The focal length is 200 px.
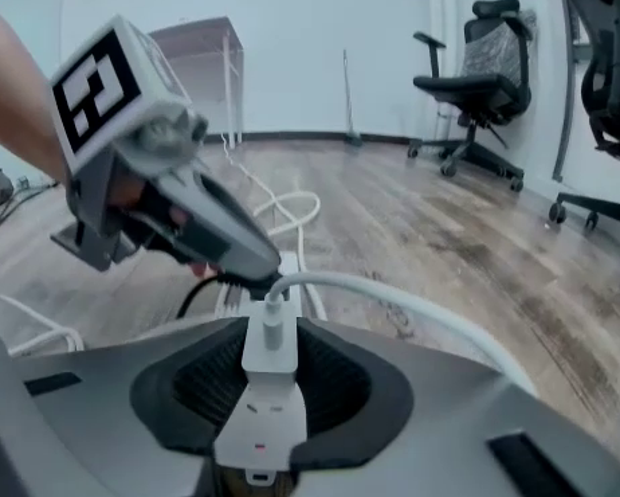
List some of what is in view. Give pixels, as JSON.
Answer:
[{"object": "small white charger", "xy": [262, 395]}]

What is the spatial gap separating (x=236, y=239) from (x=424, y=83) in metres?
1.250

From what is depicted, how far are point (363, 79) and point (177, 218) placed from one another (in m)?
1.922

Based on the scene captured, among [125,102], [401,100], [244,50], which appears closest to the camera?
[125,102]

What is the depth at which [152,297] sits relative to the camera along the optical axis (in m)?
0.206

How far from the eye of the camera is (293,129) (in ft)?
4.980

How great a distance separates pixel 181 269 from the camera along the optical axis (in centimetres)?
25.5

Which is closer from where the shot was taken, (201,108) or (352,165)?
(352,165)

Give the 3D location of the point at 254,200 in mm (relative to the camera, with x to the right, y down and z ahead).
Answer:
(-133, -113, 463)

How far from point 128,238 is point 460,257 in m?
0.443

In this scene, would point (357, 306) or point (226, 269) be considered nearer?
point (226, 269)

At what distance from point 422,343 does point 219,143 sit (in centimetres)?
178.2

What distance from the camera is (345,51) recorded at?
1191mm

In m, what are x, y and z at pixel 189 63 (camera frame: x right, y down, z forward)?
(-0.889, -1.424, 1.004)

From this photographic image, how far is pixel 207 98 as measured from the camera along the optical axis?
1212mm

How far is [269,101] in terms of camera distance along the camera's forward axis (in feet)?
4.408

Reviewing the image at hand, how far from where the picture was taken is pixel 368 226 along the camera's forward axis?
0.389m

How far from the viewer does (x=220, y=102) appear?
4.131 ft
